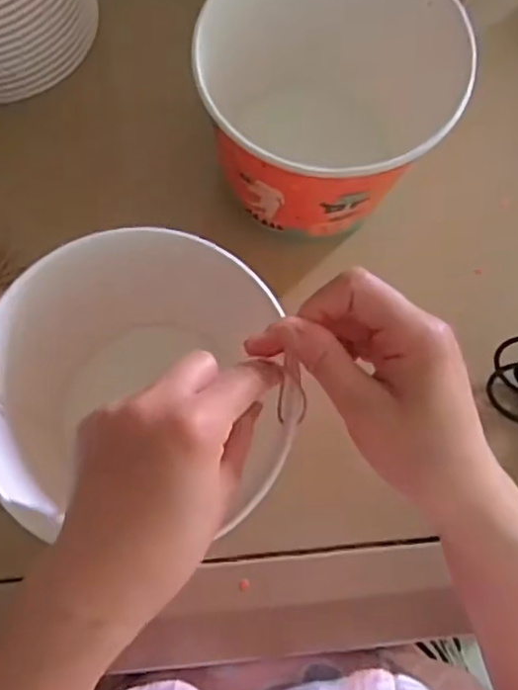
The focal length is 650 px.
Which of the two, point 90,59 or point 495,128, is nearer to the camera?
point 495,128

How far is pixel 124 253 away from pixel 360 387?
15.3 cm

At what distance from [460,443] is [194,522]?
4.63 inches

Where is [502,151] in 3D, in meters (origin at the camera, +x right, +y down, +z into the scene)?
(0.191, -0.153, 0.518)

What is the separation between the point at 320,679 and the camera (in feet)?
1.421

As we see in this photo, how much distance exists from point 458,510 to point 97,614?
0.158 metres

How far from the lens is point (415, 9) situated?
1.282 ft

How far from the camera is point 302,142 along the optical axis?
0.448 m

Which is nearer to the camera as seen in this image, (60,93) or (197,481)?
(197,481)

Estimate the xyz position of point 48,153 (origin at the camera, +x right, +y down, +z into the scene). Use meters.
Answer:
(-0.208, -0.189, 0.620)

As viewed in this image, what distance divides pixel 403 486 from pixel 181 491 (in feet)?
0.327

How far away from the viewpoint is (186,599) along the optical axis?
1.576 feet

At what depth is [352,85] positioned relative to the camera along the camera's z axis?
0.424 meters

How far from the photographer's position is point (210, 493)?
269 mm

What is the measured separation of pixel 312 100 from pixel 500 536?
0.956 feet

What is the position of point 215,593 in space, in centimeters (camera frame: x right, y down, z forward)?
(-3.3, 18.0, 48.0)

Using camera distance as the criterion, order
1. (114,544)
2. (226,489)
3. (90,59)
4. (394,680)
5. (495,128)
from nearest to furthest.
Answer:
(114,544) → (226,489) → (394,680) → (495,128) → (90,59)

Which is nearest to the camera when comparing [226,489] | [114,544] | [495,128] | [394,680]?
[114,544]

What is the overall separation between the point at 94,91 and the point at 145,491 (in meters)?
0.481

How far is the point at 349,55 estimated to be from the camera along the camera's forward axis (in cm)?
41.4

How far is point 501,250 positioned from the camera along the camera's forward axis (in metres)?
0.486

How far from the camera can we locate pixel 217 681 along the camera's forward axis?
43.9 cm

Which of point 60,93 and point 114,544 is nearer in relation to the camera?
point 114,544
